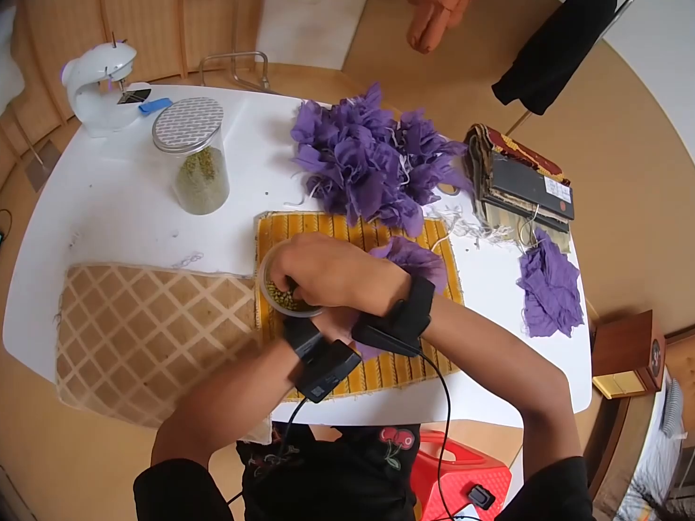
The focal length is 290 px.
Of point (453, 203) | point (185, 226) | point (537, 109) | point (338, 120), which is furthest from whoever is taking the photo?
point (537, 109)

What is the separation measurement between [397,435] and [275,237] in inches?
18.71

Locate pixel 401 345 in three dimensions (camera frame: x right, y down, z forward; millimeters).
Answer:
(55, 88, 286)

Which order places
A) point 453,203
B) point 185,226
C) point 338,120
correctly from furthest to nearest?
point 453,203
point 338,120
point 185,226

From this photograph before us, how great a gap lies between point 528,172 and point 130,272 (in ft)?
2.324

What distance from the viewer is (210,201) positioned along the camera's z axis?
0.358 meters

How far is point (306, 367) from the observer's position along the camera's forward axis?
0.941ft

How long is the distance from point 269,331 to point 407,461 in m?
0.437

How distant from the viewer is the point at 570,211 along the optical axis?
497mm

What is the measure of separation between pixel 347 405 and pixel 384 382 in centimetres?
5.8

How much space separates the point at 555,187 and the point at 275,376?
2.069ft

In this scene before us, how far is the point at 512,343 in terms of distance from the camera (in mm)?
242

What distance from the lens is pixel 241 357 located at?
0.321 metres

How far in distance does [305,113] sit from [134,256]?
0.324m

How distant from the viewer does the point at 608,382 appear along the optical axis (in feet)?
3.464

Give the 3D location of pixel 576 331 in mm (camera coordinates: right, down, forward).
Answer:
(485, 157, 457)

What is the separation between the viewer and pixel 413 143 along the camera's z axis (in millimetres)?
448

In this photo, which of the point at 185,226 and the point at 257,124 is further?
the point at 257,124

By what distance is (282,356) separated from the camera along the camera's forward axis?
0.965 feet

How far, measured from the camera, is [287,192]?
0.421 meters

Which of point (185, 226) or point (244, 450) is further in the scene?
point (244, 450)

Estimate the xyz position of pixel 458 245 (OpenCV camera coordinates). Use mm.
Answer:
(189, -26, 464)

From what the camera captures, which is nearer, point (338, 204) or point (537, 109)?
point (338, 204)
